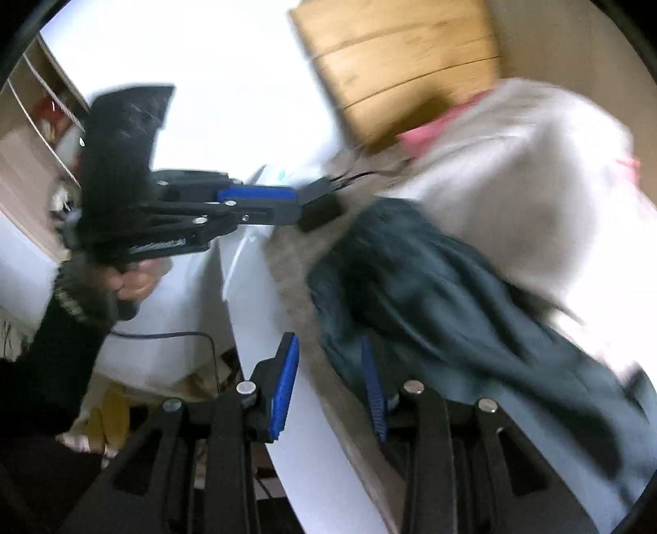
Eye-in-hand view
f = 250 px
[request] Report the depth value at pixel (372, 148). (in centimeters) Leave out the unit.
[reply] 37.0
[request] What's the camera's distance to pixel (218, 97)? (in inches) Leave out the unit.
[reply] 10.4
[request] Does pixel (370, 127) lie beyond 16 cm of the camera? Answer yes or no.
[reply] Yes
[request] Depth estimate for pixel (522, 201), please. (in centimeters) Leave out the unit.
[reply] 15.2
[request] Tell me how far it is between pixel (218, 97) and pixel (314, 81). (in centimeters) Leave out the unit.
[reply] 14.3
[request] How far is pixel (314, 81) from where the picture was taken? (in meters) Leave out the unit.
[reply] 0.297
